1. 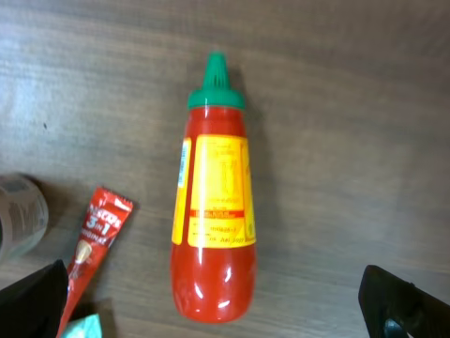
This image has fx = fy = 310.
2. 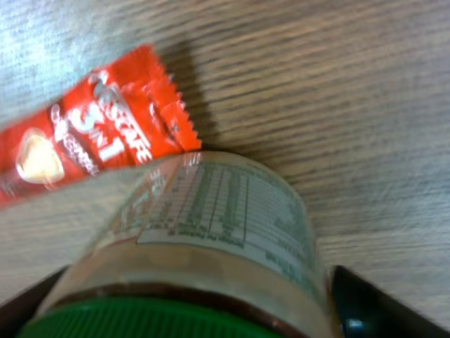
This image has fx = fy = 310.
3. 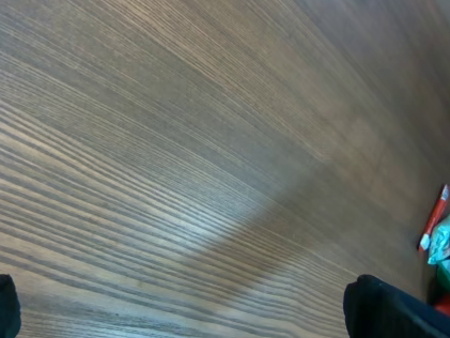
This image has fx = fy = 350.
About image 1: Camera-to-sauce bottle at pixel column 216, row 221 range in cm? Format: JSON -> {"value_cm": 19.5}
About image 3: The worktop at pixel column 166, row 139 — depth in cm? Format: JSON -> {"value_cm": 34.7}
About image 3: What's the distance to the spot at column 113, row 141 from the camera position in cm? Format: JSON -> {"value_cm": 31.2}
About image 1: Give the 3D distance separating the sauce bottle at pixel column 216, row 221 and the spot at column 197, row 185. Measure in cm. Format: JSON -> {"value_cm": 2.6}
